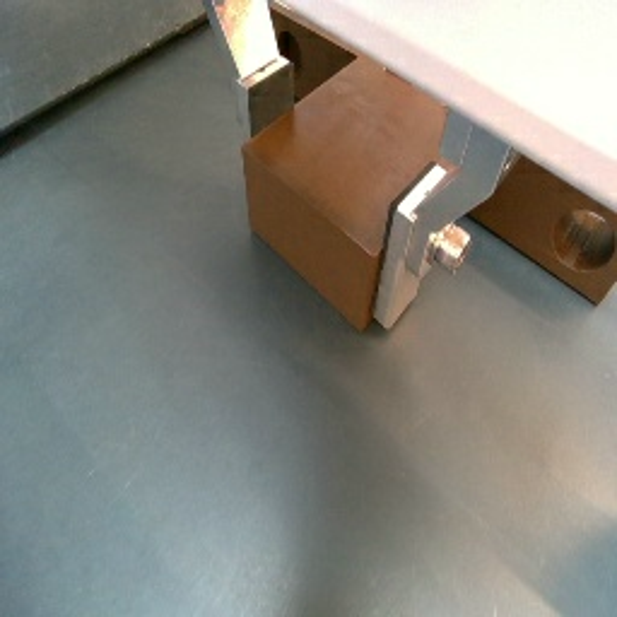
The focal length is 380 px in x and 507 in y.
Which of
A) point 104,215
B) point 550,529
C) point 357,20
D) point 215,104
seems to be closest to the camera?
point 357,20

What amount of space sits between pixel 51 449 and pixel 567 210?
197mm

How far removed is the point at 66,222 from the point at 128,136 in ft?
0.166

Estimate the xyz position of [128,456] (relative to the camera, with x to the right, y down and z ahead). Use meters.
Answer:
(-0.053, 0.033, 0.114)

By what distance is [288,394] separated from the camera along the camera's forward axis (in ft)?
0.408

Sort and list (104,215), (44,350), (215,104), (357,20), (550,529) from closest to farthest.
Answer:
(357,20)
(550,529)
(44,350)
(104,215)
(215,104)

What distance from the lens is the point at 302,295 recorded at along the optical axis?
144 mm

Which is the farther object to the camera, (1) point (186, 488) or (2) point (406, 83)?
(2) point (406, 83)

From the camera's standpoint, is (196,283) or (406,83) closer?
(196,283)

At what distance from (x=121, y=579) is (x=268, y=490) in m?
0.042

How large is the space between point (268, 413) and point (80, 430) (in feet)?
0.195

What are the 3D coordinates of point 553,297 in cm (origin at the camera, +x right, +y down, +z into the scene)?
(9.8, -0.4, 14.6)

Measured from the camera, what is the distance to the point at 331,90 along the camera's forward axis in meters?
0.169

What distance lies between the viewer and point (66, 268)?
15.0 centimetres

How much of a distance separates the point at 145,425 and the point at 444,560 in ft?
0.305

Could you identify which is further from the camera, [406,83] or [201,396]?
[406,83]

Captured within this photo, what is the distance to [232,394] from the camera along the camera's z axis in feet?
0.408

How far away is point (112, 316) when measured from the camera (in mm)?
139

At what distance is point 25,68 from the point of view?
0.186 m

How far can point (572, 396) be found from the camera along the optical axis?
0.408 ft

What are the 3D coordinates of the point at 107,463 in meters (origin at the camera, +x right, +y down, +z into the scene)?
(-0.059, 0.035, 0.113)

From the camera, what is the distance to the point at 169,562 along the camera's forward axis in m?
0.101

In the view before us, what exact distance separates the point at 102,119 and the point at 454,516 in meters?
0.214
